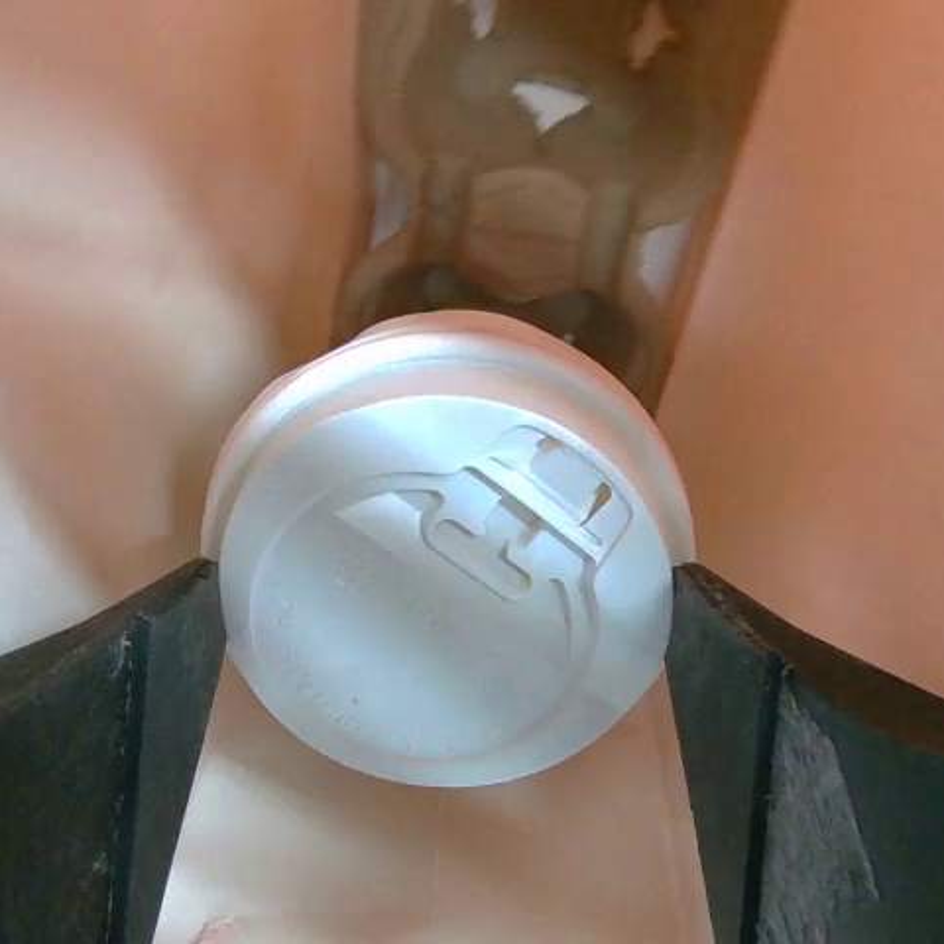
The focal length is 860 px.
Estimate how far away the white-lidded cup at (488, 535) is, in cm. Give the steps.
Physical size ≈ 8.1 cm
Edge pixels: (237, 664), (664, 445)
Size in pixels = √((664 - 237)² + (664 - 445)²) = 480 px
Depth = focal length × physical size / size in pixels = 860 × 8.1 / 480 = 14.5 cm
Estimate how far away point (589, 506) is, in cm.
13.6
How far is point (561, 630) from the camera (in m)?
0.145
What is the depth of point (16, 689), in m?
0.087
